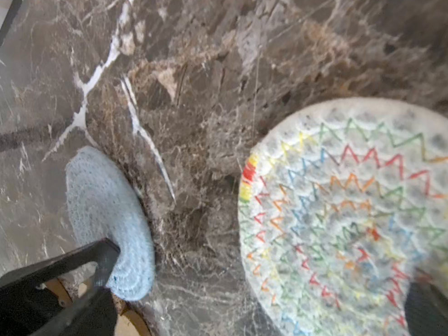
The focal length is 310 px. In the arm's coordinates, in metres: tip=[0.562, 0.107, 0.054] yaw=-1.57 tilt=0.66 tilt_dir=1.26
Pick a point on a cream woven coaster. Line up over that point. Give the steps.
Cream woven coaster: pixel (392, 243)
Going straight down, the gripper lands at: (301, 252)
Gap right in the image ≈ 0.031 m
Gap up in the image ≈ 0.016 m
Image right, in the arm's axes = (cos(yaw), sin(yaw)) = (cos(-1.57), sin(-1.57)) = (0.001, -1.000)
Image up, in the arm's axes = (-sin(yaw), cos(yaw)) = (1.000, 0.001)
Move = gap right · image right + gap up · image up = 0.031 · (0.001, -1.000) + 0.016 · (1.000, 0.001) = (0.016, -0.031) m
New position = tip + move = (0.562, 0.107) + (0.016, -0.031) = (0.578, 0.076) m
Length of the move = √(0.016² + (-0.031)²) = 0.035 m
Lined up already (within 0.02 m)? 0.035 ≥ 0.02, so no
